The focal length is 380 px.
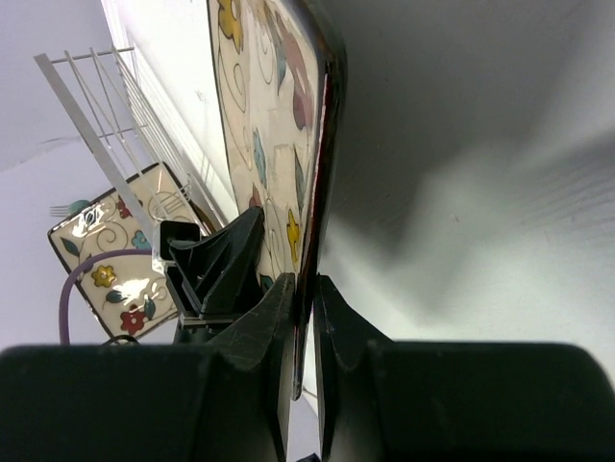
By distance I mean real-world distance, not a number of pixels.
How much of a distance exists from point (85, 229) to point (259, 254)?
16.44 inches

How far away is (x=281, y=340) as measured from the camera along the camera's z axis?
0.311ft

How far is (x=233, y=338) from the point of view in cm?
8.4

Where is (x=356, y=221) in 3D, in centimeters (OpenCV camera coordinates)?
(3.4, -0.5, 24.7)

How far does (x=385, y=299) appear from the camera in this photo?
0.27 metres

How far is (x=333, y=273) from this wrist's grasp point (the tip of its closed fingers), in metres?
0.18

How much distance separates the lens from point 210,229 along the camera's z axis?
57.4 cm

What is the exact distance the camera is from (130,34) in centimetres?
48.5

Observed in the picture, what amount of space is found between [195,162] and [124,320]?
0.847ft

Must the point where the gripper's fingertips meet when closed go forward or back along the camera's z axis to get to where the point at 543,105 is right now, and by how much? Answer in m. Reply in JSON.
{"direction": "back", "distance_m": 0.036}

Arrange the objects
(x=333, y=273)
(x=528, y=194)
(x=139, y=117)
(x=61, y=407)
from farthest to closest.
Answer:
(x=139, y=117) > (x=333, y=273) > (x=528, y=194) > (x=61, y=407)

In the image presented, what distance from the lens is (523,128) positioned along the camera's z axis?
12.1 cm

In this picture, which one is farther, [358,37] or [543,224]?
[358,37]

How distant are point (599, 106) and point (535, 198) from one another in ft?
0.12

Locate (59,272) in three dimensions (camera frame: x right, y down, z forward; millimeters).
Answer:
(-499, 88, 764)

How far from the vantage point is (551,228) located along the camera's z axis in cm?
13.2

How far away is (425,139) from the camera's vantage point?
159mm

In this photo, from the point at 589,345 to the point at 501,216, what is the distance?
0.06m

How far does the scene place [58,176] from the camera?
0.80m

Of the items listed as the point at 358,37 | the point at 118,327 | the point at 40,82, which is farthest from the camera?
the point at 40,82

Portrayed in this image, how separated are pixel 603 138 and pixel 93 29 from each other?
28.65 inches

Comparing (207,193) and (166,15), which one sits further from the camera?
(207,193)

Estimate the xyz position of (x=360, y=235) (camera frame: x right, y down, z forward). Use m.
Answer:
(0.037, 0.004, 0.250)

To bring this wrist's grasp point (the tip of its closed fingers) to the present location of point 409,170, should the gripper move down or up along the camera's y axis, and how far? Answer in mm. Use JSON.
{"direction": "up", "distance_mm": 48}

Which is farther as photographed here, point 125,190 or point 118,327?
point 118,327

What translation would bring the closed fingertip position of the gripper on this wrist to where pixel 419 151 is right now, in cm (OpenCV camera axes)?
(5.1, -5.5, 1.7)

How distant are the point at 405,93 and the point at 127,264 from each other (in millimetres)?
523
